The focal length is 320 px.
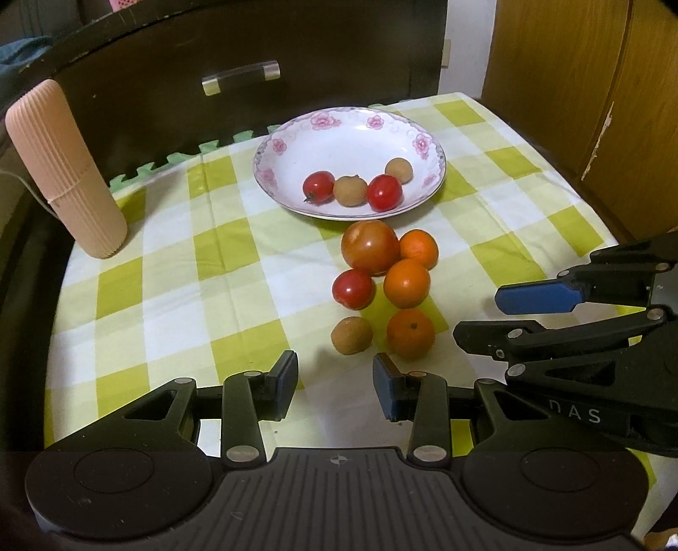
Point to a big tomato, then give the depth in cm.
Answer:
(370, 247), 22.5 cm

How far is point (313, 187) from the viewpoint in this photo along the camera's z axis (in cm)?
27.1

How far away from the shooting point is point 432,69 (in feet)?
1.228

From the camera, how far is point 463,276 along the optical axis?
0.815 feet

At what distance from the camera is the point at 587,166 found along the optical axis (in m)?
0.568

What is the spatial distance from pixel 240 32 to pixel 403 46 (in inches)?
8.30

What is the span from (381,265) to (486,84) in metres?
0.959

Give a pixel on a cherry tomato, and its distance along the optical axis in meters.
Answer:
[354,288], 0.223 meters

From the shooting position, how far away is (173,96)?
11.87 inches

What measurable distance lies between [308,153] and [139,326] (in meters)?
0.243

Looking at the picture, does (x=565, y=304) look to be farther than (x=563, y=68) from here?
No

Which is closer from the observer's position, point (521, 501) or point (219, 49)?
point (521, 501)

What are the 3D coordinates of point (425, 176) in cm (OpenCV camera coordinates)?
(8.4, -9.6, 29.0)

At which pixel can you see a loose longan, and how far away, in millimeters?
(352, 334), 204 millimeters

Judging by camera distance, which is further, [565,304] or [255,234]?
[255,234]

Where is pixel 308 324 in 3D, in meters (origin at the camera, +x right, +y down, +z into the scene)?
(-0.022, 0.036, 0.229)

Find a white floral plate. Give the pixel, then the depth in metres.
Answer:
(352, 127), 0.344 metres

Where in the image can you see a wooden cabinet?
(594,105)

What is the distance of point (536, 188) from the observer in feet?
1.000

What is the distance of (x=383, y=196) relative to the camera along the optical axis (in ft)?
0.846

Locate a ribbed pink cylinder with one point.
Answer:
(63, 169)

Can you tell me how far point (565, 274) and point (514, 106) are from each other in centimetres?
88.2

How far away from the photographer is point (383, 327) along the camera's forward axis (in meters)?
0.227
